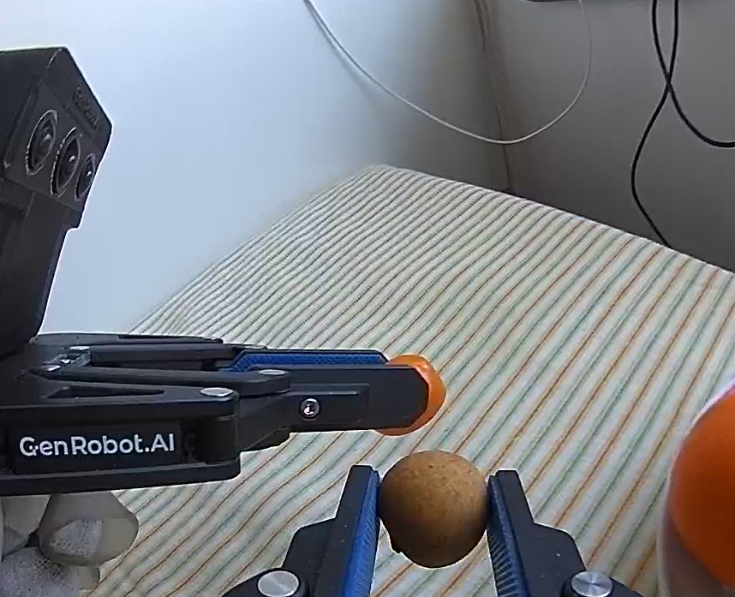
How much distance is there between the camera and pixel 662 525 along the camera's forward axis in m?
0.13

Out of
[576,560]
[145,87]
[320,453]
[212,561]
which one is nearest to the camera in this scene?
[576,560]

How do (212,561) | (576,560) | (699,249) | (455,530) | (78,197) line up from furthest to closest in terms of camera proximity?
(699,249), (212,561), (78,197), (455,530), (576,560)

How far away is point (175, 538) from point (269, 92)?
1.102 feet

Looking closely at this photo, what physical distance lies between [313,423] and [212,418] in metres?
0.04

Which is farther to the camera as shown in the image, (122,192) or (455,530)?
(122,192)

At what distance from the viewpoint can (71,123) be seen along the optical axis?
4.96 inches

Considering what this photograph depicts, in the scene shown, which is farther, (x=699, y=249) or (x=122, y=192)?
(x=699, y=249)

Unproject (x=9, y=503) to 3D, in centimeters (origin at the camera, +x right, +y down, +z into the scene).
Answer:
(-10.1, 5.2, 11.3)

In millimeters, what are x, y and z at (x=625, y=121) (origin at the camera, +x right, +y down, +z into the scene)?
(241, -177, 442)

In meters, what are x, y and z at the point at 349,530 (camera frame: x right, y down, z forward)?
(-0.004, 0.043, 0.091)

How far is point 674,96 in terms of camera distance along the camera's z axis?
0.38m

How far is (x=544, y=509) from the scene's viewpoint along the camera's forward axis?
186 millimetres

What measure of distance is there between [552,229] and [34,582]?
325mm

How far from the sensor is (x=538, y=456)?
0.20m

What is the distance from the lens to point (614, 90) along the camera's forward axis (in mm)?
432

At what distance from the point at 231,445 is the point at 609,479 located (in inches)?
6.10

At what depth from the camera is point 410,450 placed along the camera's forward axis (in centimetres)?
22.8

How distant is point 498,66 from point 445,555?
1.795 feet

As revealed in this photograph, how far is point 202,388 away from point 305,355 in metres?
0.06

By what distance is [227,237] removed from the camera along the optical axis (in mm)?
426

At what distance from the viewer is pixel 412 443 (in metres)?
0.23

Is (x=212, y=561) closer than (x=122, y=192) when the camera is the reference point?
Yes
